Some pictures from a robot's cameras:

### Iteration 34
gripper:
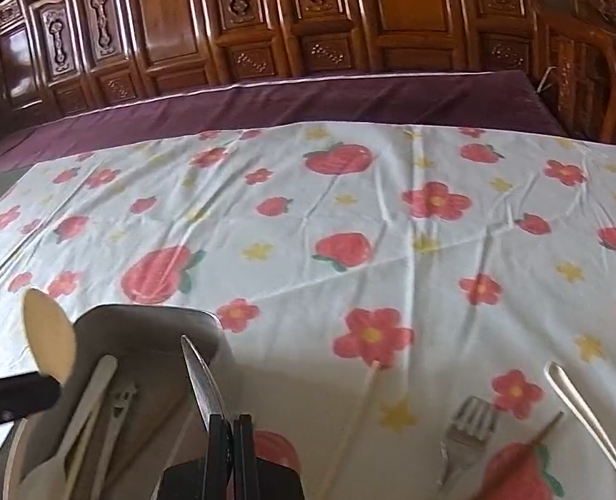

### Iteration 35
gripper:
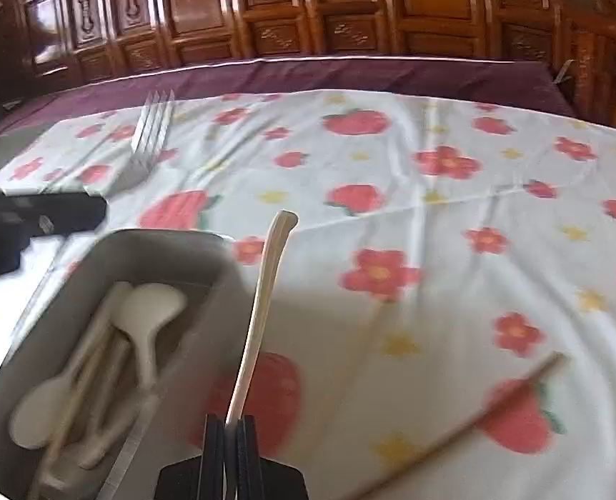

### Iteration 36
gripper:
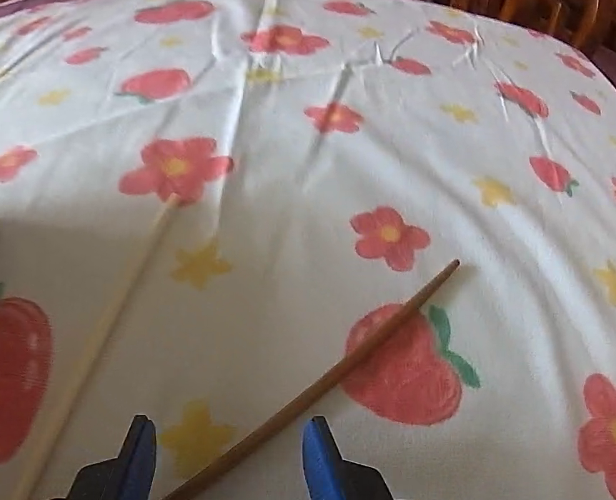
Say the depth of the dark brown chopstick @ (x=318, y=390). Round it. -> 14 cm
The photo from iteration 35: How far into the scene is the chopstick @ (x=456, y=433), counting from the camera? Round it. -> 22 cm
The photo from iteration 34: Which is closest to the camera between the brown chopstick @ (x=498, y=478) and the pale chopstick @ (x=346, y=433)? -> The brown chopstick
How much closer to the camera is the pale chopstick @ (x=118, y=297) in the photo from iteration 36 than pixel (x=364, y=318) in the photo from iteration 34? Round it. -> 16 cm
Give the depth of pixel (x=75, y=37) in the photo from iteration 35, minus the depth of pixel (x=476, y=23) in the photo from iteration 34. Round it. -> 38 cm
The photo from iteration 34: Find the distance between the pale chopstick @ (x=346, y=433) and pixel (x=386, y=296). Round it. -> 12 cm
